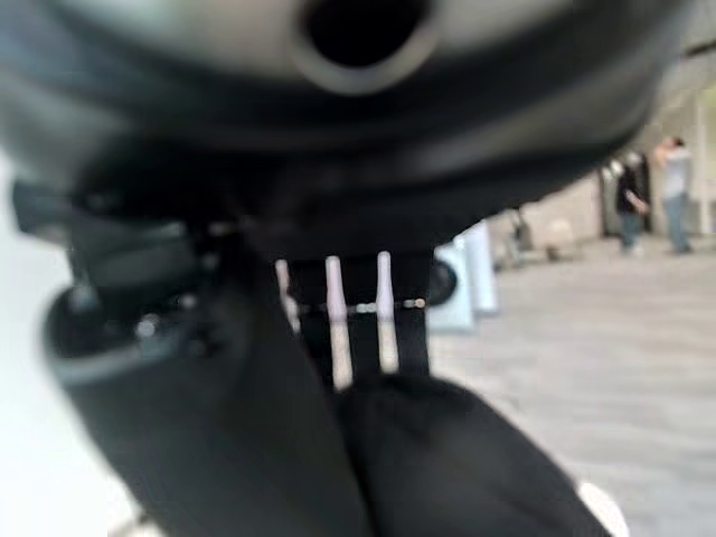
(1) Can you tell how far the spot at (359, 448) is from the camera? (Unit: centimeters) Reply in plain English.
Solution: The z-distance from the camera to the spot at (359, 448) is 9.3 cm.
(2) In three-dimensional space, how far apart are the spot at (369, 402) and the spot at (359, 448)? (Unit: centimeters) Reply in plain English.
Solution: distance from the spot at (369, 402) to the spot at (359, 448) is roughly 1.4 cm
(3) Kindly provide the distance between the spot at (128, 512) and the spot at (323, 337). (Unit: centimeters) Reply in plain English.
Solution: A string stretched from the spot at (128, 512) to the spot at (323, 337) would measure 29.7 cm.
(4) Depth estimate for the spot at (586, 157), please. (Unit: centimeters) Reply in plain English.
Solution: Looking through the camera, the spot at (586, 157) is about 6.0 cm away.
(5) Which is nearer to the camera, would you say: the spot at (323, 337) or the spot at (100, 483)? Reply in plain English.
Solution: Comparing how far the spot at (323, 337) and the spot at (100, 483) are from the camera, the nearer is the spot at (323, 337).
(6) I'd like to know how much farther the spot at (369, 402) is than the spot at (159, 471) from where the camera is. (Unit: centimeters) Reply in plain English.
Solution: Compared with the spot at (159, 471), the spot at (369, 402) is farther from the lens by 5.0 cm.
(7) Tell me how far into the scene the spot at (128, 512) sits, measured from the camera. (Unit: centimeters) Reply in plain English.
Solution: From the lens, the spot at (128, 512) is about 28.0 cm away.
(8) Estimate how far the spot at (100, 483) lies from the spot at (159, 471) in the physical scene. (Unit: centimeters) Reply in plain English.
Solution: Measured in 3D, the distance from the spot at (159, 471) to the spot at (100, 483) is 32.2 cm.
